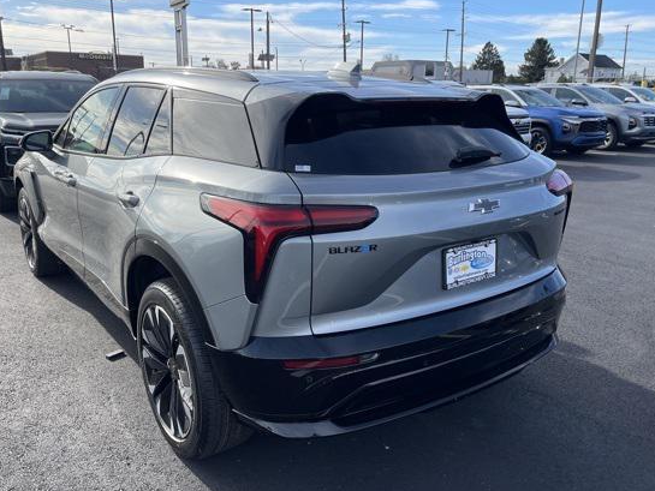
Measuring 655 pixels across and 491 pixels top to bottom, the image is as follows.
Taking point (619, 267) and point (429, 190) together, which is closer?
point (429, 190)

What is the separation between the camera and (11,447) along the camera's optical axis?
9.81ft

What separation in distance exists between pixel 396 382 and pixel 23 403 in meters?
2.24

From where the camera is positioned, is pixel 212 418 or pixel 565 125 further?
pixel 565 125

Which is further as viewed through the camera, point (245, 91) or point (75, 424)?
point (75, 424)

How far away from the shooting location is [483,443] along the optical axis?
308 cm

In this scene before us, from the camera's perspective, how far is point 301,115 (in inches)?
98.3

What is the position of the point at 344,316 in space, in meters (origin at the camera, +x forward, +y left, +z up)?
(2.32, -0.06, -0.27)

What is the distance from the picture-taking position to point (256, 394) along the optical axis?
2.38 metres

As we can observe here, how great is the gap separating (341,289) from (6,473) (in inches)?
72.9

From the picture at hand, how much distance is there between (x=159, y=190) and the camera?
2.87 meters

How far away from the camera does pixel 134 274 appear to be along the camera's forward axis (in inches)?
126

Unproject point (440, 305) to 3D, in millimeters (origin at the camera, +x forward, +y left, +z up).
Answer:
(2513, -466, -248)

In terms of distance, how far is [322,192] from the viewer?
226 centimetres

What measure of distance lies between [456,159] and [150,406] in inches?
81.6

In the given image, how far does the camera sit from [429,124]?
112 inches

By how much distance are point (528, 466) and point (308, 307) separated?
4.74 feet

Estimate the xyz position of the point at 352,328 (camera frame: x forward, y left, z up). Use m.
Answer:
(2.33, -0.10, -0.32)

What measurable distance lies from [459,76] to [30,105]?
188 feet

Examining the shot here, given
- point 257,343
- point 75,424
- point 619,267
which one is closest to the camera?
point 257,343

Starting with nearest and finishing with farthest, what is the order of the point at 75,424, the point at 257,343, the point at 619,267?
the point at 257,343
the point at 75,424
the point at 619,267

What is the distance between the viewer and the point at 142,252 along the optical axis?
294 centimetres

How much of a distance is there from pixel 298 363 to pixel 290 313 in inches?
7.4
